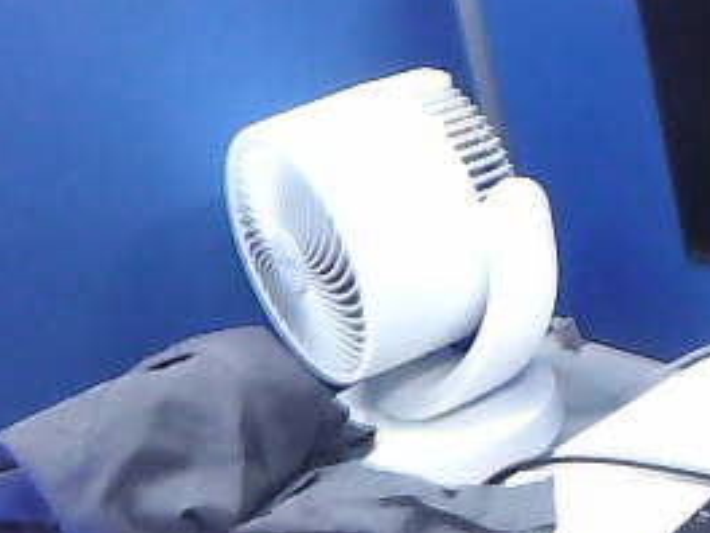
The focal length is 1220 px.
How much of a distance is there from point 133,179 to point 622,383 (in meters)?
0.40

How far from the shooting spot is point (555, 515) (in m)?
0.72

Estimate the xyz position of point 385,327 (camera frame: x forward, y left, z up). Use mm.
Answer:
(810, -20, -40)

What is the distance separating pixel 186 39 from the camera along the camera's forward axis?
91.6cm

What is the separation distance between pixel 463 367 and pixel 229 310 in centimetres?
20.4

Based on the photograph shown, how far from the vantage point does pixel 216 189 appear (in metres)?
0.94

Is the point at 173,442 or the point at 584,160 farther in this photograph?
the point at 584,160

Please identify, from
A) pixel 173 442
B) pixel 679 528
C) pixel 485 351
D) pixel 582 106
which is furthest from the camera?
pixel 582 106

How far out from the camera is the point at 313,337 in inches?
34.76

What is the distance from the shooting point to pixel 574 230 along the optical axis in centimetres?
101.5

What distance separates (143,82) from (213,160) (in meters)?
0.07

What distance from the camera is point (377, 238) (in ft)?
2.59

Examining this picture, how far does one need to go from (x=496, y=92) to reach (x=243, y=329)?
333mm

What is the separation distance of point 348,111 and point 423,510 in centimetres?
27.0

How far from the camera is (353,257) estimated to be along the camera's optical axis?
78.4cm

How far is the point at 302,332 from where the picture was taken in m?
0.89

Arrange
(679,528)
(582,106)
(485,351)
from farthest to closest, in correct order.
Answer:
(582,106) > (485,351) > (679,528)

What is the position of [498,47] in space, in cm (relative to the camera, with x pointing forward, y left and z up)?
(100.6, -11.7, 18.0)

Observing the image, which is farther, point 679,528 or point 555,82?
point 555,82

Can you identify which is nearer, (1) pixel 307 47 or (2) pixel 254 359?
(2) pixel 254 359

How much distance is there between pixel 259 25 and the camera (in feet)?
3.09

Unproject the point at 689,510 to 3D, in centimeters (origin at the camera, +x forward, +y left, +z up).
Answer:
(70.0, -19.6, -14.4)

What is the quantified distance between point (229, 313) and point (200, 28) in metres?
0.21
